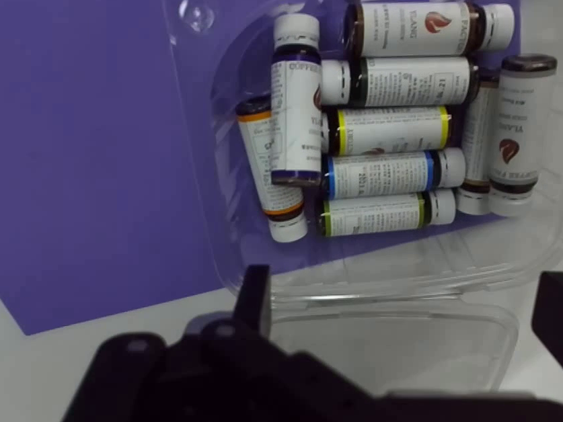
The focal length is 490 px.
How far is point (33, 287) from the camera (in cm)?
30.1
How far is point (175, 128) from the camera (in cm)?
26.3
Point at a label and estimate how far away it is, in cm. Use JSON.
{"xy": [410, 29], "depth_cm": 22.6}
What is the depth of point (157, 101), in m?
0.256
